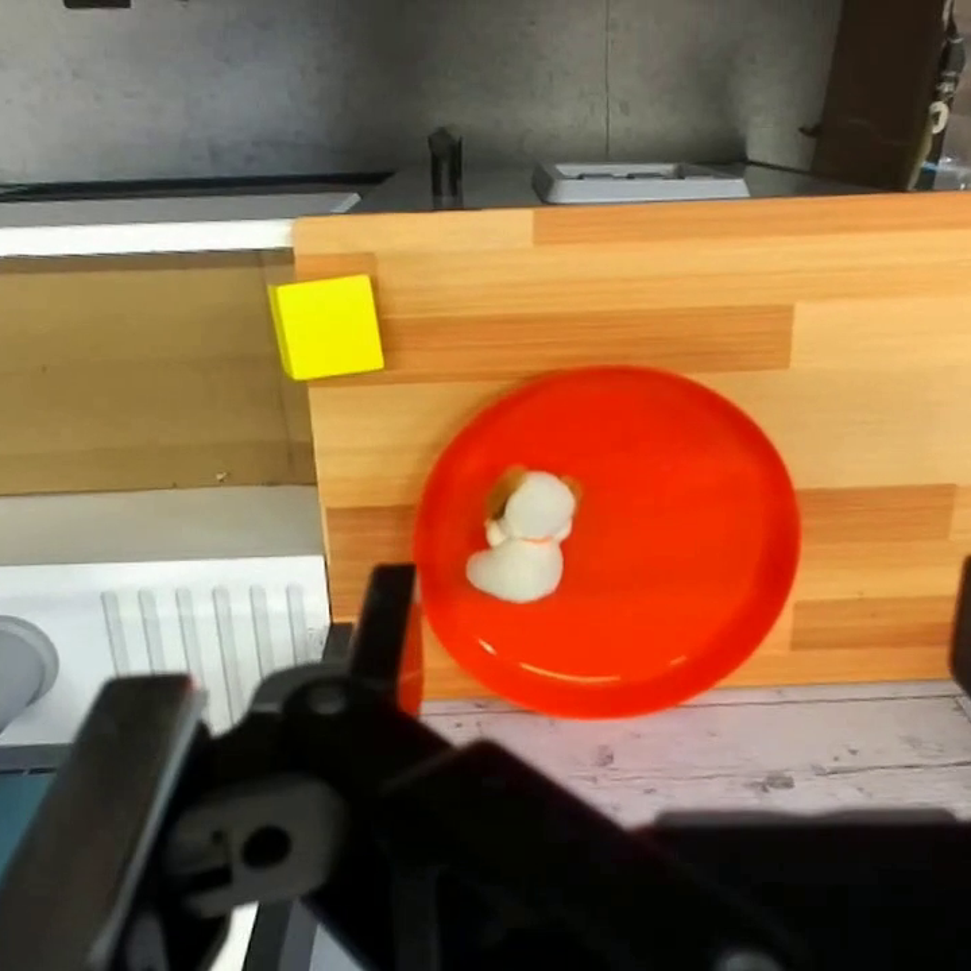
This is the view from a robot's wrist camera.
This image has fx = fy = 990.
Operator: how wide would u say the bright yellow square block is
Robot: 4.3cm
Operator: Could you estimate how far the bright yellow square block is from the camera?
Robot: 42.4cm
